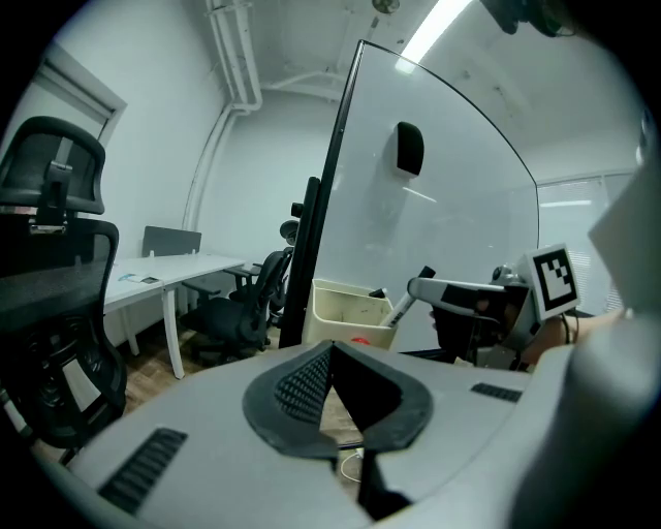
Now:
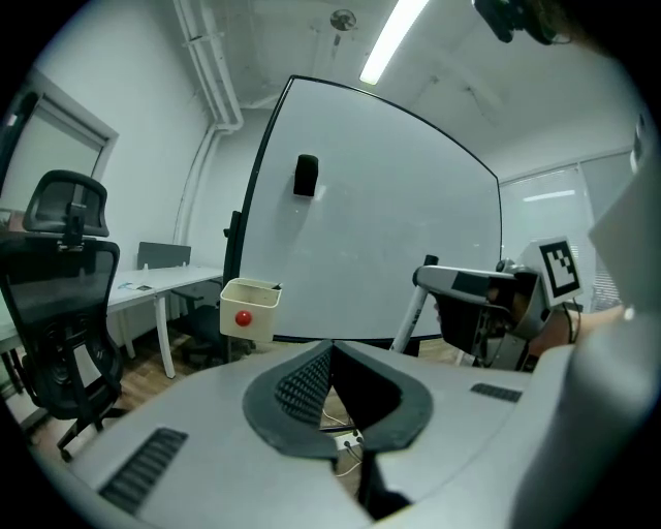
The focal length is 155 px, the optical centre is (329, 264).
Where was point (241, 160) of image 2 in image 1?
[257, 143]
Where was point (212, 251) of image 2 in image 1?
[223, 239]
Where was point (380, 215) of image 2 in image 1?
[467, 210]
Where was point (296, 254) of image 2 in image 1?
[392, 248]
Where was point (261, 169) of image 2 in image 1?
[345, 129]
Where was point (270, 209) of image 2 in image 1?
[360, 182]
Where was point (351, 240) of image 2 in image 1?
[445, 235]
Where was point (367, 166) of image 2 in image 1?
[454, 154]
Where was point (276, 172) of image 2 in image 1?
[365, 136]
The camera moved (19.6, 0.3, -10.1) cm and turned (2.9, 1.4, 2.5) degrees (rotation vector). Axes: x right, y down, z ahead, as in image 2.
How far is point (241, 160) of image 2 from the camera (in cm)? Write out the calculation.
Same point in image 1: (257, 143)
Lens distortion: too large to triangulate
Estimated depth: about 173.5 cm
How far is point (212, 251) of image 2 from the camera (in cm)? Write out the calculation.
Same point in image 1: (223, 239)
Lens distortion: too large to triangulate
Estimated depth: about 175.7 cm
